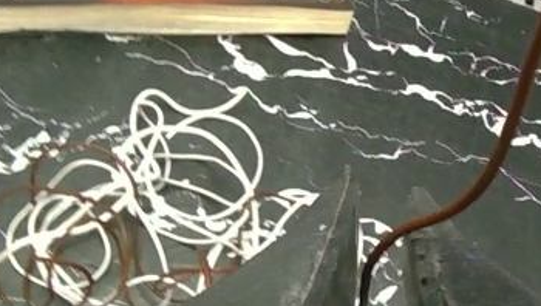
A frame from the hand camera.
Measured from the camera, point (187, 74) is three hundred ninety-nine millimetres away.
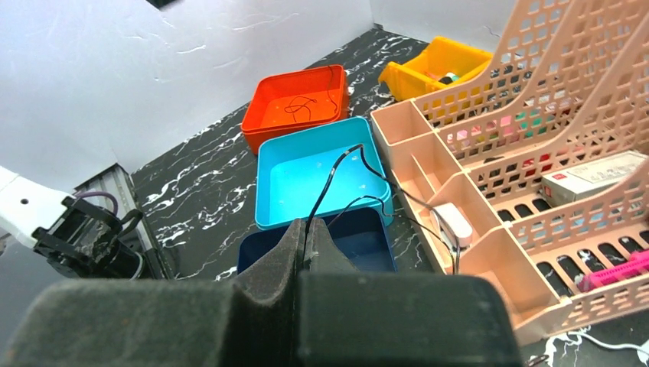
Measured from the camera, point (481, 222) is three hundred fifty-six millimetres away.
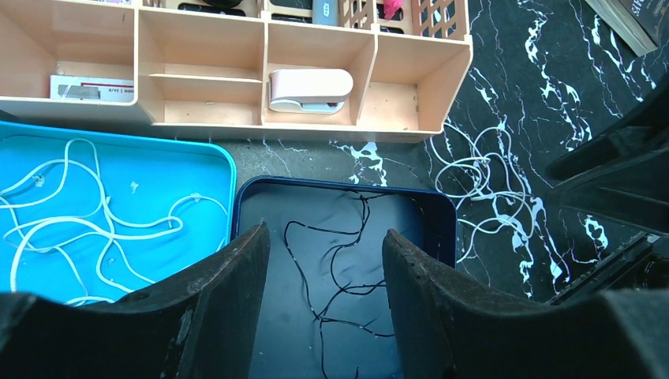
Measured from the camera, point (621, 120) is two hundred seventy-three millimetres away.
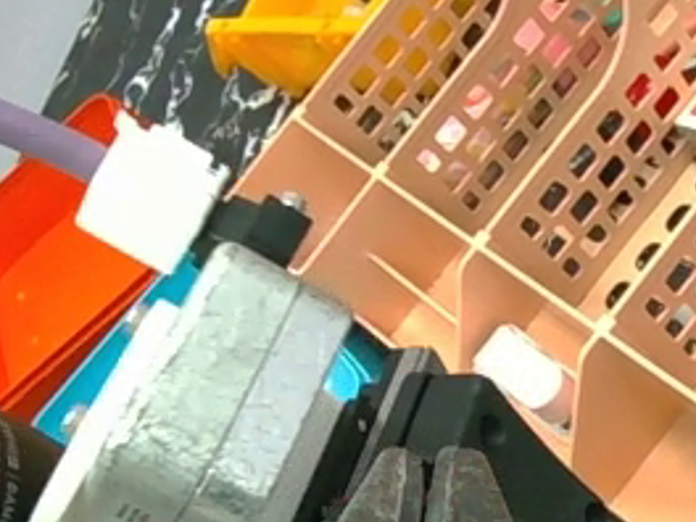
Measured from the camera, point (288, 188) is six hundred twenty-nine millimetres away.
